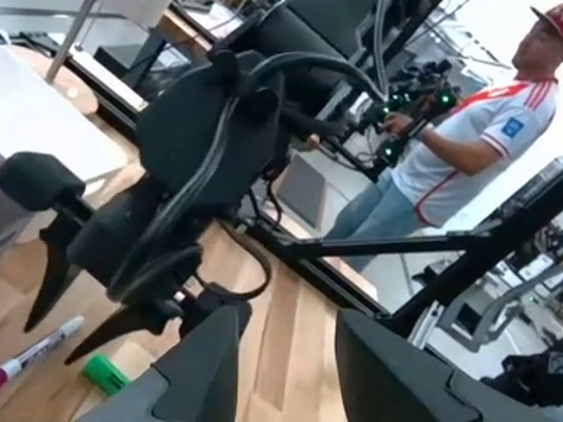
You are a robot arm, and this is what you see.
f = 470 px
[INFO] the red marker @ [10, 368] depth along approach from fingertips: 18.5 cm.
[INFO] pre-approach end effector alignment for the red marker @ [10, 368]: Left by 18.1 cm, then down by 13.5 cm.
